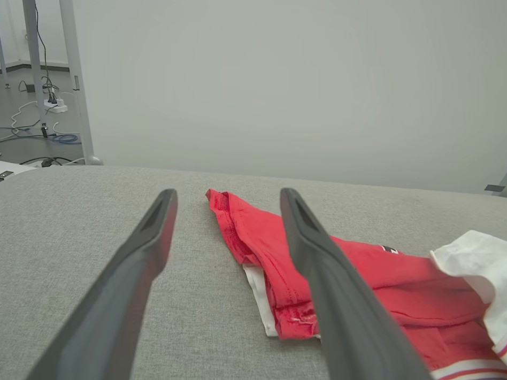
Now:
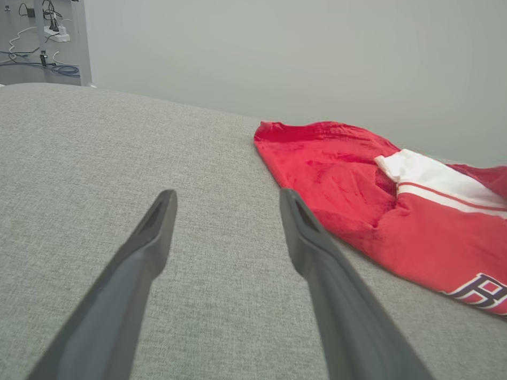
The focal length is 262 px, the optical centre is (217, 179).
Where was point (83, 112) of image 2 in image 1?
[93, 192]
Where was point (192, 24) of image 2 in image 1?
[178, 99]
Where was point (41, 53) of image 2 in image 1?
[42, 125]
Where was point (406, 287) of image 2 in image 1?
hidden
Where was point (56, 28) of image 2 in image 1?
[55, 101]
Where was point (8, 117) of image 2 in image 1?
[31, 205]
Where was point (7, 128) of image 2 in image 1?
[32, 215]
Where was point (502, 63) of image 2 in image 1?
[451, 98]
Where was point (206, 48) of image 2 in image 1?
[192, 117]
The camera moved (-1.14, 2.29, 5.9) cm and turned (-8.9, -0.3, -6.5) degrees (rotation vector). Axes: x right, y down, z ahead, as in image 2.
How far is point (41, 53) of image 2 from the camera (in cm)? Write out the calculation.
Match in image 1: (42, 125)
Lens distortion: small
Without the rotation = (42, 125) rotated by (8.9, 0.3, 6.5) degrees = (45, 60)
Shift in y = 60 - 53 = 7 px, too small to triangulate
Depth by eye ≈ 132.1 cm
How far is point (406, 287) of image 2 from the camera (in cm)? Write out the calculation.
Match in image 1: hidden, so can't triangulate
Depth by eye ≈ 20.3 cm
